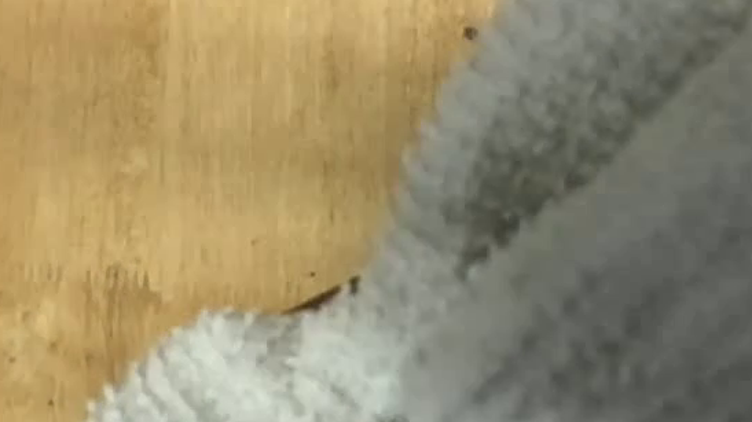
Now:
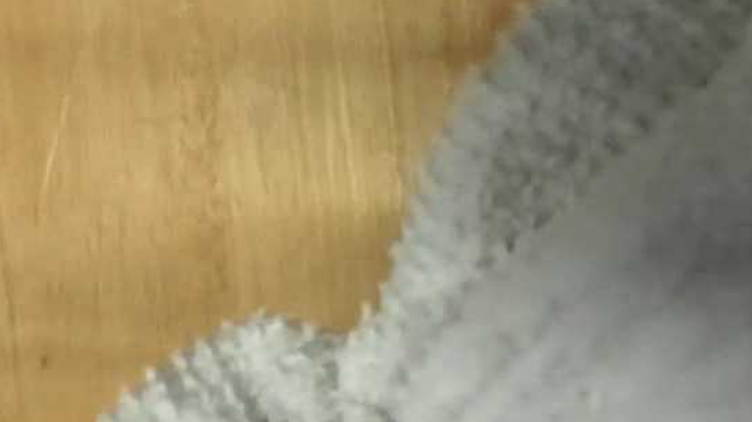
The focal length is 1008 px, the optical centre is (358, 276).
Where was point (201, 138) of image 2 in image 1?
out of view
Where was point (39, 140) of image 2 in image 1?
out of view
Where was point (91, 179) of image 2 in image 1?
out of view
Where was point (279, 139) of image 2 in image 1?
out of view
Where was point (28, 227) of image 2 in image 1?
out of view
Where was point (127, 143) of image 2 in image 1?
out of view
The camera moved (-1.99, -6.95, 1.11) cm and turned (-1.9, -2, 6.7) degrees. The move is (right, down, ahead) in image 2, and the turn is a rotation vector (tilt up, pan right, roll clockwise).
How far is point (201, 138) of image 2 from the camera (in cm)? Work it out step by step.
In image 1: out of view, so can't triangulate
Estimated depth ≈ 29.3 cm
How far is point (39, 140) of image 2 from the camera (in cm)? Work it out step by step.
In image 1: out of view, so can't triangulate
Estimated depth ≈ 30.4 cm
